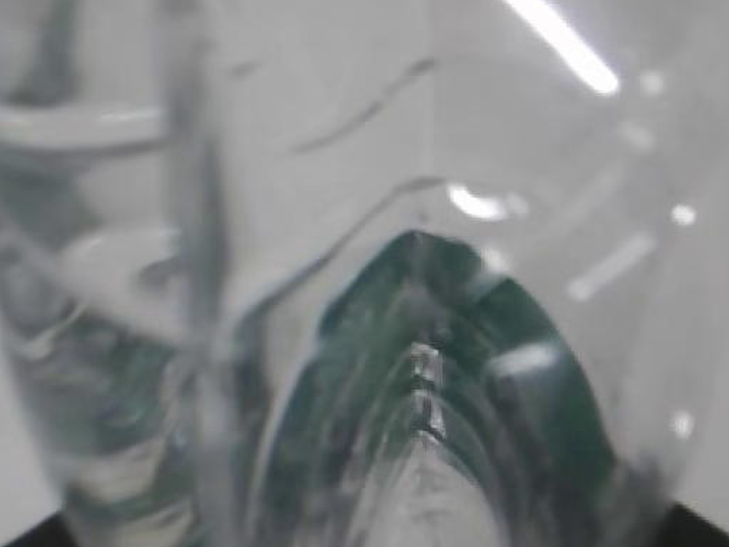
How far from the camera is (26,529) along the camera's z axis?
32.9 cm

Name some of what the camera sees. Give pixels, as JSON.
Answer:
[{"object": "bottle", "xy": [338, 311]}]

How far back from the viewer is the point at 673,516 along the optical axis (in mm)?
79

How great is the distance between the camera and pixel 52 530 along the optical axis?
76 millimetres

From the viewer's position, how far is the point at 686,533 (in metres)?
0.074

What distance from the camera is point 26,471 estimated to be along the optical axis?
0.324 m

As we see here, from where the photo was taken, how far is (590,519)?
7.7cm
